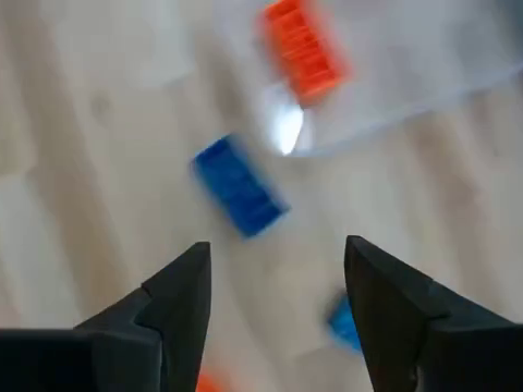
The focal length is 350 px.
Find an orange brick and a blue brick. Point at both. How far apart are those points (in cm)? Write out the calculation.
Orange brick: pixel (304, 48), depth ≈ 22.3 cm
Blue brick: pixel (240, 186), depth ≈ 23.3 cm
Gap across the image ≈ 9.7 cm
Depth gap = 23.3 - 22.3 = 1.0 cm
Total distance = √(gap across the image² + depth gap²) = √(9.7² + 1.0²) = 9.8 cm
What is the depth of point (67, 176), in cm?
25.8
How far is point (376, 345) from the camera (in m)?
0.082
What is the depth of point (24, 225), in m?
0.258
